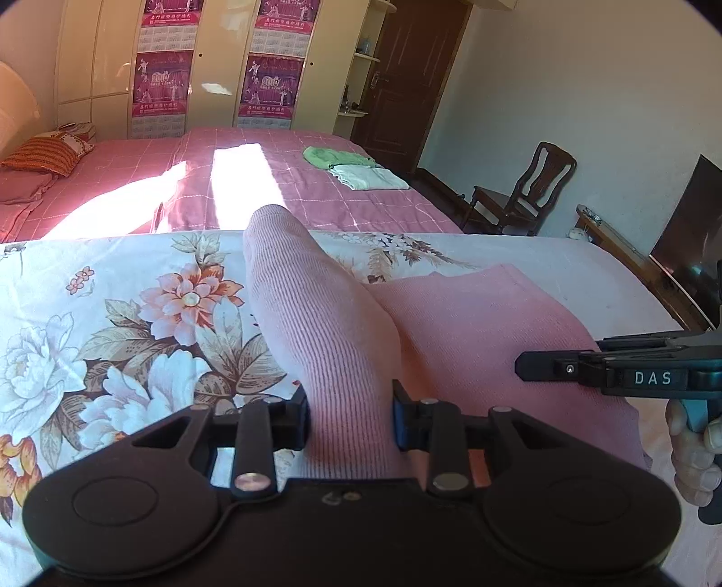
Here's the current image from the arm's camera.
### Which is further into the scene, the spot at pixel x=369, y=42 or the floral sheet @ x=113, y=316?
the spot at pixel x=369, y=42

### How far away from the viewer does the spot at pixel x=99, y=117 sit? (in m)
1.41 m

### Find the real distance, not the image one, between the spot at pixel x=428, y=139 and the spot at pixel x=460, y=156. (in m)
0.52 m

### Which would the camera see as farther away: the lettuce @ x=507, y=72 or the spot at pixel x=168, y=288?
I don't see the lettuce anywhere in the frame.

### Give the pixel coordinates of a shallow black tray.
The camera can't see the shallow black tray from here.

